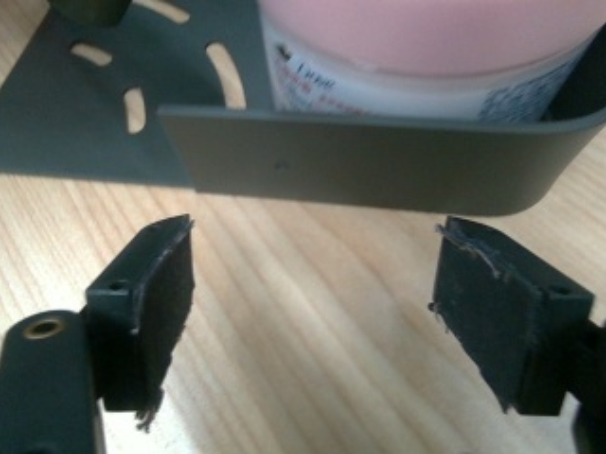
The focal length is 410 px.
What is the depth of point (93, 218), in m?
0.146
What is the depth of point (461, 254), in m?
0.079
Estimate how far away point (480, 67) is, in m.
0.088
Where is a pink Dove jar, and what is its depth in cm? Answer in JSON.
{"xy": [427, 59], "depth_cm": 8.8}
